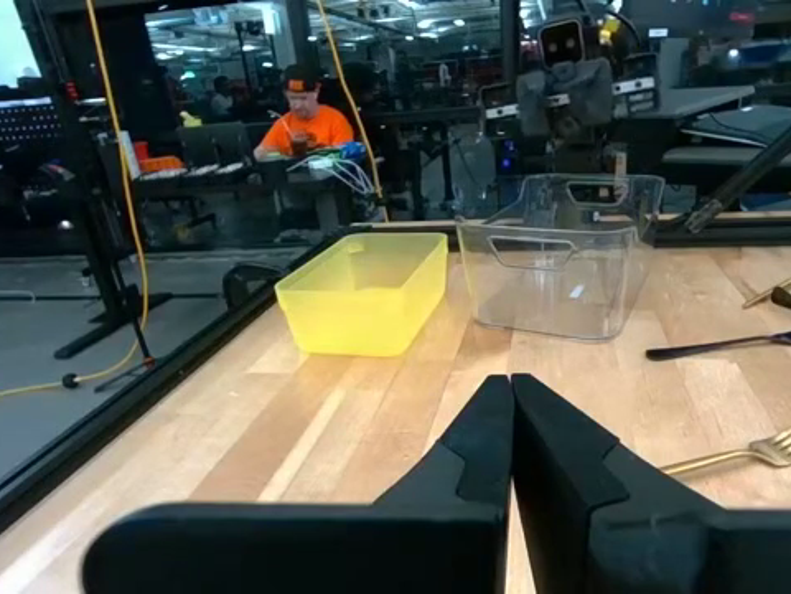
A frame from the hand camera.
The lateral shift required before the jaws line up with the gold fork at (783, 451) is 7.7 inches right.
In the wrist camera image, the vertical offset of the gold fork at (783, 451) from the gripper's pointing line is 5.8 inches down.
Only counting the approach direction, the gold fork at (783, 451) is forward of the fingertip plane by 7.3 inches.
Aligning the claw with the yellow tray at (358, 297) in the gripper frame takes 3.8 inches left and 3.9 inches down.
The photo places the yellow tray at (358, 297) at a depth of 18.4 inches.
